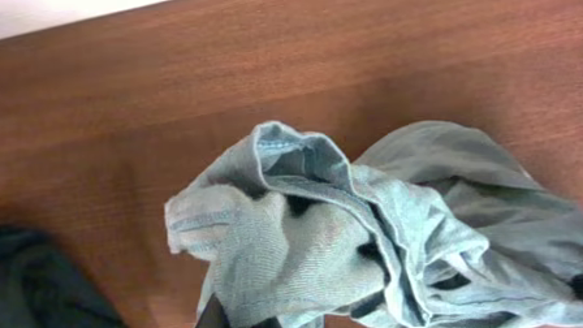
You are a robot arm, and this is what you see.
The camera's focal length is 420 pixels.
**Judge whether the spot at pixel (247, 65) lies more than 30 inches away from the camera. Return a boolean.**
False

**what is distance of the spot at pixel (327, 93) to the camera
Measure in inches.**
18 inches.

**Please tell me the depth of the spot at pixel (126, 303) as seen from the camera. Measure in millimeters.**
399 millimeters.

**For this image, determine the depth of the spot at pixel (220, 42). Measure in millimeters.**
464 millimeters.

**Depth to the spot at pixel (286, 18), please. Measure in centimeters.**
47 centimeters.

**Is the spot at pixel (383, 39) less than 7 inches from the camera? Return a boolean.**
False

